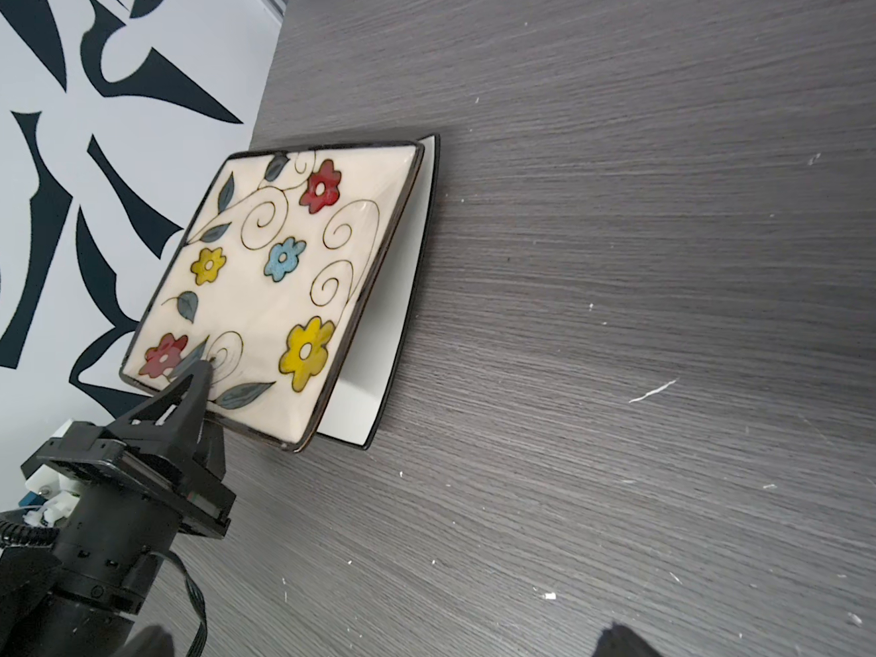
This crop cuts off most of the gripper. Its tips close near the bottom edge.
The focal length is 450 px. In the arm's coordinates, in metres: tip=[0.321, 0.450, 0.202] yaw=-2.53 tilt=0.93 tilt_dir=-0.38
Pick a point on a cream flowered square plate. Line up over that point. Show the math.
Cream flowered square plate: at (268, 279)
Spot straight below the gripper: (586, 571)
Gap right in the image: about -0.185 m
Gap up in the image: about 0.189 m
Image right, in the arm's axes = (cos(yaw), sin(yaw)) = (cos(-2.53), sin(-2.53)) = (-0.819, -0.574)
Image up, in the arm's axes = (-sin(yaw), cos(yaw)) = (0.574, -0.819)
Move = gap right * image right + gap up * image up = -0.185 * (-0.819, -0.574) + 0.189 * (0.574, -0.819) = (0.260, -0.049) m
Target = tip + move = (0.321, 0.450) + (0.260, -0.049) = (0.581, 0.401) m
Distance to move = sqrt(0.260^2 + (-0.049)^2) = 0.265 m
Lined up to begin with (within 0.02 m)? 0.265 >= 0.02, so no
